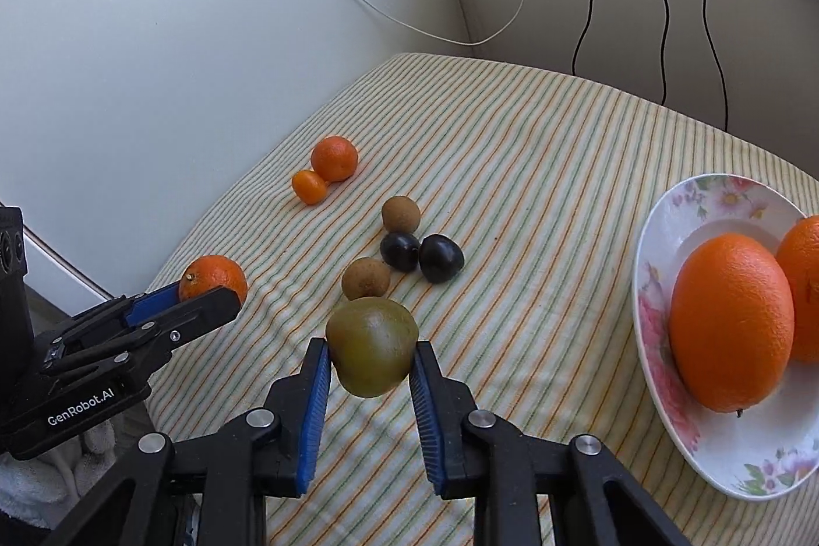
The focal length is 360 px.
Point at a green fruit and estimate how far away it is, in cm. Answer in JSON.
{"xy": [373, 347], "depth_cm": 10.4}
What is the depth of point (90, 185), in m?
0.24
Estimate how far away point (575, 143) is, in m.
0.21
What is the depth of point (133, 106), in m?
0.24
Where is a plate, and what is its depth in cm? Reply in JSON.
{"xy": [655, 352], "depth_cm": 10.7}
